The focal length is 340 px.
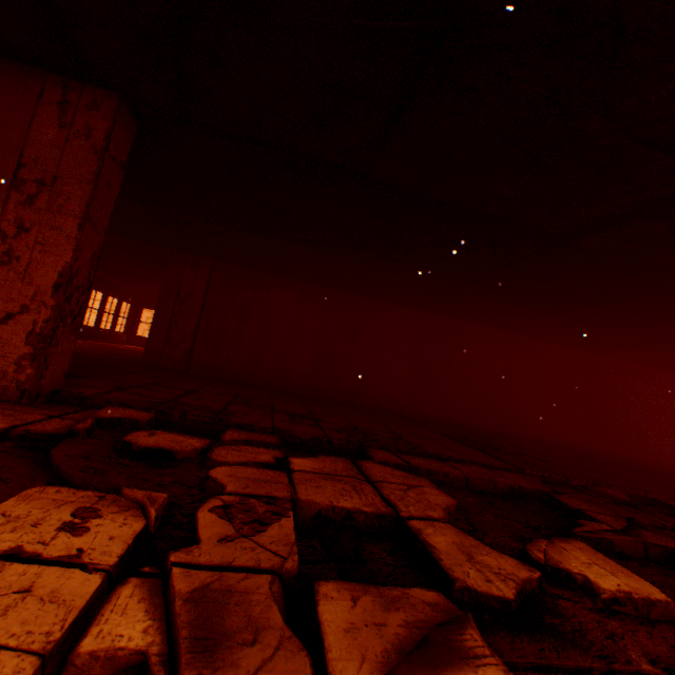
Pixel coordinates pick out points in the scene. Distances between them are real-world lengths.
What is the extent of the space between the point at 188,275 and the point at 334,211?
4819 millimetres

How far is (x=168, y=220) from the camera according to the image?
5.90m

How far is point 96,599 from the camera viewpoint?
94 centimetres

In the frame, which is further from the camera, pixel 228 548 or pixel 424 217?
pixel 424 217

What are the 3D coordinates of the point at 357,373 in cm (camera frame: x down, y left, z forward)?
(90, -48, 836)

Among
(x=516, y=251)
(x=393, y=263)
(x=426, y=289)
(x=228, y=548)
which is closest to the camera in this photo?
(x=228, y=548)

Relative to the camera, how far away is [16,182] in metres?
2.78

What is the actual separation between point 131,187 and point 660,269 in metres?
7.17

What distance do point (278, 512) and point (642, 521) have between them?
327 centimetres

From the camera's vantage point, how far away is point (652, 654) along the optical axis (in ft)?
3.97

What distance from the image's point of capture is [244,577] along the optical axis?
3.47 ft

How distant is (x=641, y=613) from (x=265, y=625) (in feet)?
5.31

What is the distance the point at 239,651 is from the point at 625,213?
4.34m

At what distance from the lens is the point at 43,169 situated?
2822mm

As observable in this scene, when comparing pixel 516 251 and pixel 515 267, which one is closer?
pixel 516 251

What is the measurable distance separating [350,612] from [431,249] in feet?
15.0

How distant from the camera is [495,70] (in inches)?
84.5

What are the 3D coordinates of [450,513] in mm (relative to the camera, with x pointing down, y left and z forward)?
(1108, -715, 2129)

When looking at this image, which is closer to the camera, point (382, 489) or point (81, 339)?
point (382, 489)

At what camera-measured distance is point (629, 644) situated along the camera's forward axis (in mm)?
1228

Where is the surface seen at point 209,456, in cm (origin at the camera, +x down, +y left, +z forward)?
(78, 84, 222)

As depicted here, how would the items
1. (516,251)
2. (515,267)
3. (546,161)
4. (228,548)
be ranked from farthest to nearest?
(515,267), (516,251), (546,161), (228,548)

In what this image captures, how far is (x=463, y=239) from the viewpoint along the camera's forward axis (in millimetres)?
4375
